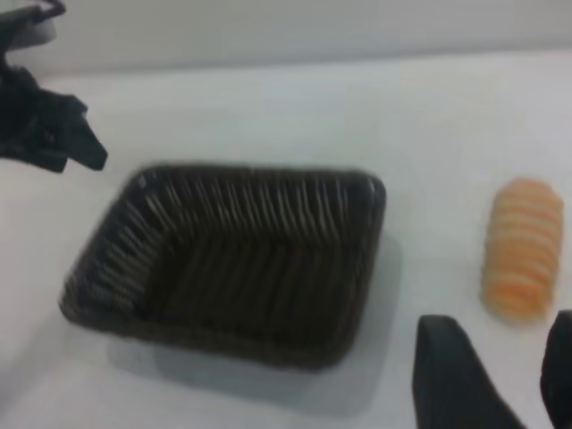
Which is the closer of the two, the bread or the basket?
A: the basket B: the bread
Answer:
B: the bread
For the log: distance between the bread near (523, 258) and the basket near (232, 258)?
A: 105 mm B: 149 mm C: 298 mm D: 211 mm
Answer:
C: 298 mm
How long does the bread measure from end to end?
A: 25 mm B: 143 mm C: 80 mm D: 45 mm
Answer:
B: 143 mm
